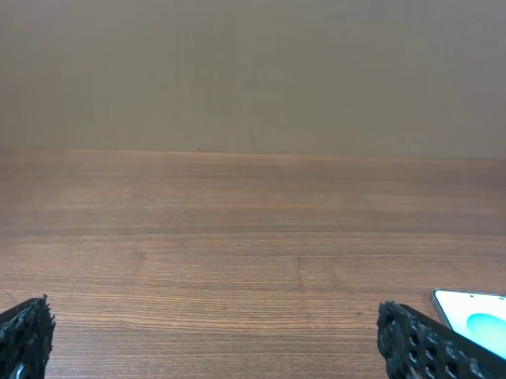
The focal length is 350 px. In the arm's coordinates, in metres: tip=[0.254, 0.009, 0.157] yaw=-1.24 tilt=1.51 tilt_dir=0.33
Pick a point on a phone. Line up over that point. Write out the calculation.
Phone: pixel (479, 314)
Where the gripper would land: below the picture
Gap right in the picture ≈ 0.233 m
Gap up in the picture ≈ 0.148 m
Picture right, in the arm's axes = (cos(yaw), sin(yaw)) = (cos(-1.24), sin(-1.24)) = (0.325, -0.946)
Picture up, in the arm's axes = (-sin(yaw), cos(yaw)) = (0.946, 0.325)
Move = gap right · picture right + gap up · picture up = 0.233 · (0.325, -0.946) + 0.148 · (0.946, 0.325) = (0.216, -0.172) m
Goal = tip + move = (0.254, 0.009) + (0.216, -0.172) = (0.470, -0.163) m
Length of the move = √(0.216² + (-0.172)²) = 0.276 m
Lined up to begin with (within 0.02 m)? 0.276 ≥ 0.02, so no
